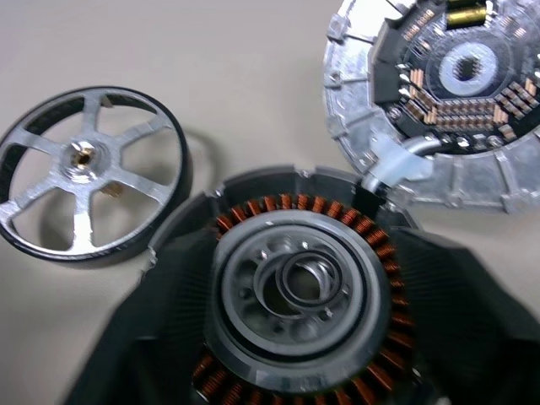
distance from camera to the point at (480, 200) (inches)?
Around 4.0 inches.
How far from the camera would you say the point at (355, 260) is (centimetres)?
10.6 centimetres from the camera.
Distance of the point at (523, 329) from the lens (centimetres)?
5.9 centimetres, roughly.
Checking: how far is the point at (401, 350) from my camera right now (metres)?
Close to 0.089 metres.
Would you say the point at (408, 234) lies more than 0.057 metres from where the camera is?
Yep.
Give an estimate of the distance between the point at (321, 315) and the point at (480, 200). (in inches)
approx 2.4 inches
